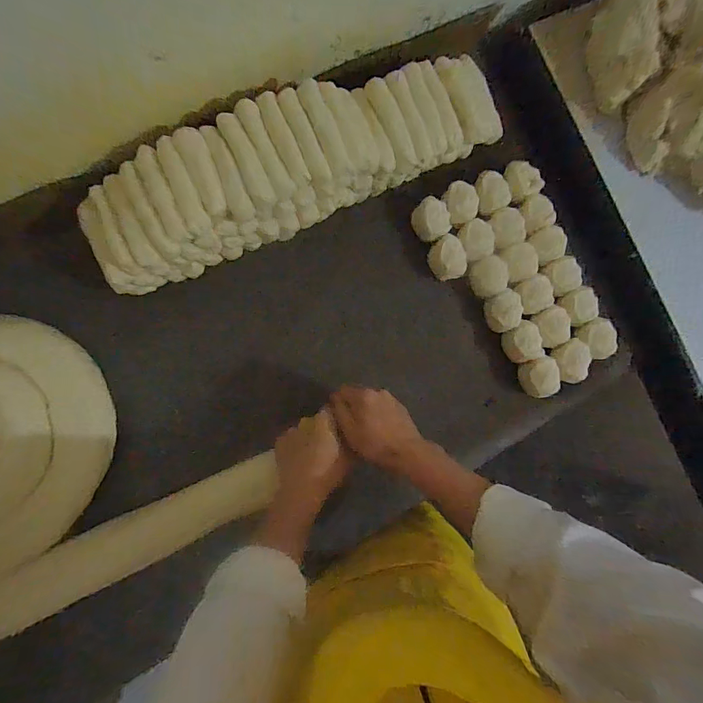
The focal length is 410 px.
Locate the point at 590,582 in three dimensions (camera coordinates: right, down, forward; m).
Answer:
(0.191, 0.186, 0.344)

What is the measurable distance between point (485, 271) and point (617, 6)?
1.363 feet

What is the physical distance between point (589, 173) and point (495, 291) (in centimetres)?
25.2

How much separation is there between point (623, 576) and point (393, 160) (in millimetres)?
510

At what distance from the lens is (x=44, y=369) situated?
1.626 ft

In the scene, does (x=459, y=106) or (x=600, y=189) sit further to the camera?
(x=600, y=189)

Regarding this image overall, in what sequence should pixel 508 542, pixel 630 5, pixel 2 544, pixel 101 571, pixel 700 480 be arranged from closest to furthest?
pixel 508 542
pixel 2 544
pixel 101 571
pixel 630 5
pixel 700 480

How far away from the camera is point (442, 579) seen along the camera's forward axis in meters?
0.54

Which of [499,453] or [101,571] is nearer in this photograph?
[101,571]

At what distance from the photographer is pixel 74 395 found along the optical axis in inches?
20.10

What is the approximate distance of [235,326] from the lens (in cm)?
72.1

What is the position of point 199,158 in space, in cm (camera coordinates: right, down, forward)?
(-18.0, -22.7, 47.7)

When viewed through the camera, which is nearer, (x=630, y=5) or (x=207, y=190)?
(x=207, y=190)

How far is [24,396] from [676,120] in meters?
0.93

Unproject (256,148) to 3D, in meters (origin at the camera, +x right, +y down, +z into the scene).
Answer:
(-0.112, -0.240, 0.480)

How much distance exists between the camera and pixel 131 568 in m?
0.53

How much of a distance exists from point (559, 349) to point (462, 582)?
359mm

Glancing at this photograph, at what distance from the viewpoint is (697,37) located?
1.851 ft

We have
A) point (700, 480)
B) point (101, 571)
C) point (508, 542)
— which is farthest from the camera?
point (700, 480)

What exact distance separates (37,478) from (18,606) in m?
0.15

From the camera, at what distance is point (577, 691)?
322 millimetres

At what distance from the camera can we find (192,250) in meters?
0.52

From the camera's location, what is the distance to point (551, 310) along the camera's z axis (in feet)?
2.06
